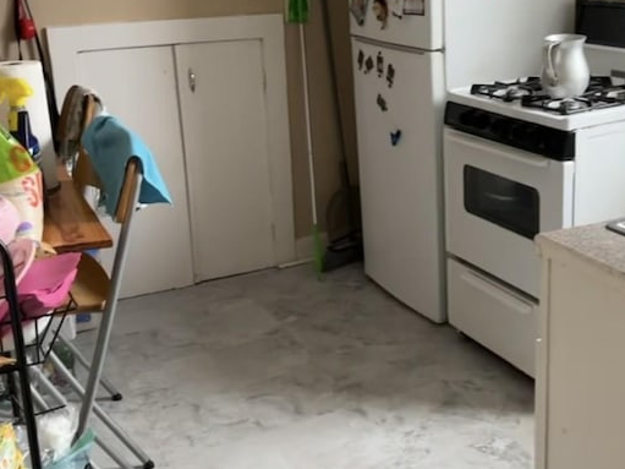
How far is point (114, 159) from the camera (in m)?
1.89
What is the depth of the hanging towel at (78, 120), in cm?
237.9
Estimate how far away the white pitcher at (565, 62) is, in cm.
269.7
